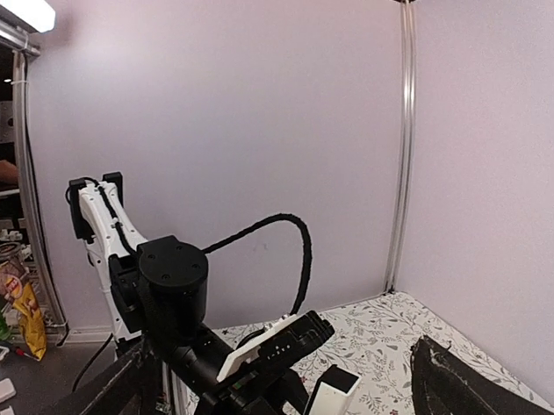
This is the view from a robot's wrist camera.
What's the camera depth reading for the surface at (426, 95)?
75.4 cm.
How much depth separates the surface at (506, 118) from the surface at (422, 291)?
30.3 cm.
Camera-to-surface at (418, 198) range?
83.3 cm.
The surface at (189, 276) or the surface at (281, 301): which one is nearer the camera?
The surface at (189, 276).
What's the distance to the surface at (369, 306) from the camera position?
84.0 cm.
